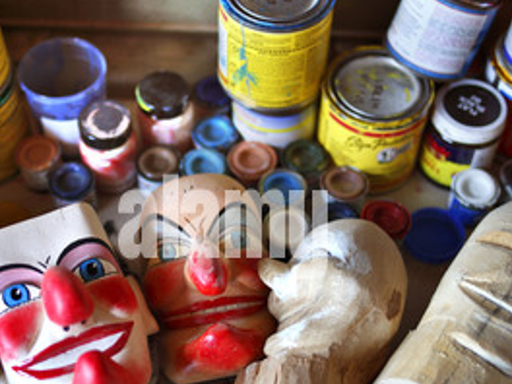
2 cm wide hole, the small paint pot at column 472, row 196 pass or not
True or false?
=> false
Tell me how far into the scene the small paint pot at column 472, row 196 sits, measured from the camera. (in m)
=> 0.789
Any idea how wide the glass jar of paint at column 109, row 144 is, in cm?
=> 3.7
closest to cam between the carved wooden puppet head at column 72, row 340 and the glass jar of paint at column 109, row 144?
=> carved wooden puppet head
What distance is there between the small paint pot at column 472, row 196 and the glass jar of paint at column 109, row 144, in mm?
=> 236
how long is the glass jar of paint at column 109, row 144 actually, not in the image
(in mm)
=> 60
